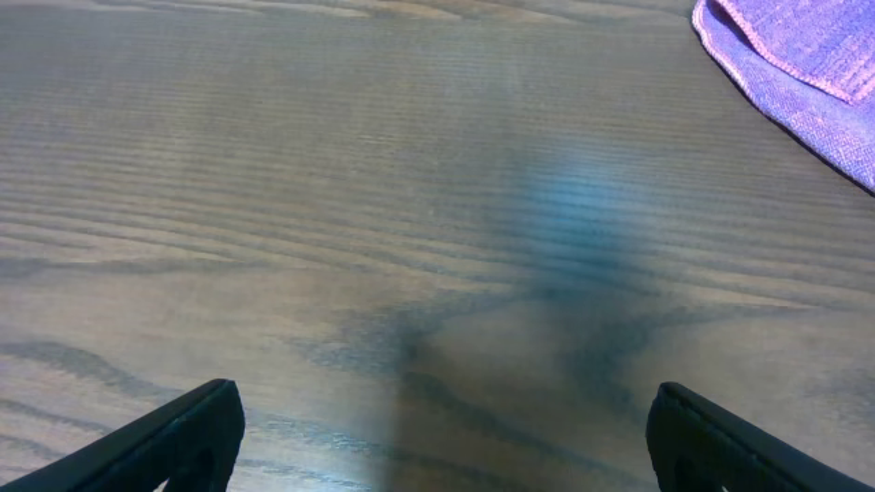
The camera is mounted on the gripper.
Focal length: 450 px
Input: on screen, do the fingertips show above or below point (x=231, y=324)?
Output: below
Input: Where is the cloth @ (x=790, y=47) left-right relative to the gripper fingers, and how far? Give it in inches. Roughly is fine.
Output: 8 inches to the right
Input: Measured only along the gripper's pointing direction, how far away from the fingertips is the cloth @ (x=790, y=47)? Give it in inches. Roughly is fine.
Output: 8 inches
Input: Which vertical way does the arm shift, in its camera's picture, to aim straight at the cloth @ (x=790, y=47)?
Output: up
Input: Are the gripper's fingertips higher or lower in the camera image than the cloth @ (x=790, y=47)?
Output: lower
